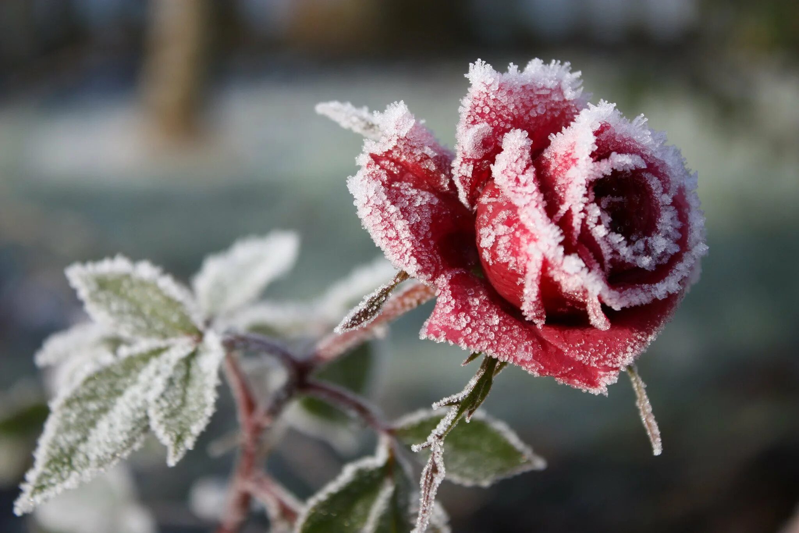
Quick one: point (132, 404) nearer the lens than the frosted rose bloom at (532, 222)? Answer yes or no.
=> No
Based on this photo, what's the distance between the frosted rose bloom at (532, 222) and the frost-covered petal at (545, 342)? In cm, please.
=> 2.0cm
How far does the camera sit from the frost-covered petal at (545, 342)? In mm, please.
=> 147mm
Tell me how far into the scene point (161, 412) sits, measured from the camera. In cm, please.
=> 17.9cm
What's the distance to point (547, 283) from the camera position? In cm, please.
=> 14.3cm
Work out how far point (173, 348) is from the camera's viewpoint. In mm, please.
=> 194mm
